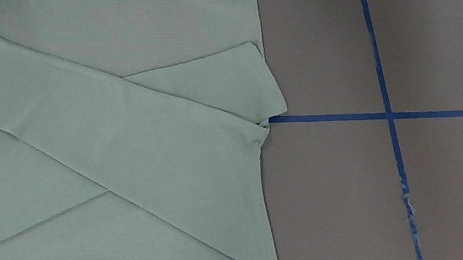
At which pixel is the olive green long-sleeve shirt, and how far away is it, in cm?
(95, 107), 84.0 cm
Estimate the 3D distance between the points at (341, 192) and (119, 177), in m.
0.310
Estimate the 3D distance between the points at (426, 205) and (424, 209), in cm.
0.7
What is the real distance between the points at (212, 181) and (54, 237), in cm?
22.6
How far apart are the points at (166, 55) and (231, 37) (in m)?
0.107
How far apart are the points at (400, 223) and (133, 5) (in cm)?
49.5
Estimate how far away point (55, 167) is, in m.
0.802
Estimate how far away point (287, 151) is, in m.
0.831
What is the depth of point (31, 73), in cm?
85.8
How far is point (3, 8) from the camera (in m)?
0.904
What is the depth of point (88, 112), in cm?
83.8
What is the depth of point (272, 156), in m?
0.826
